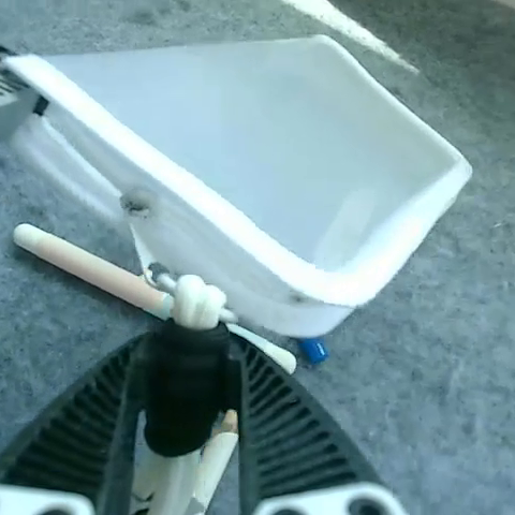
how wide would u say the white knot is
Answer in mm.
~13 millimeters.
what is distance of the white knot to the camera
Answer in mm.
~120 millimeters.
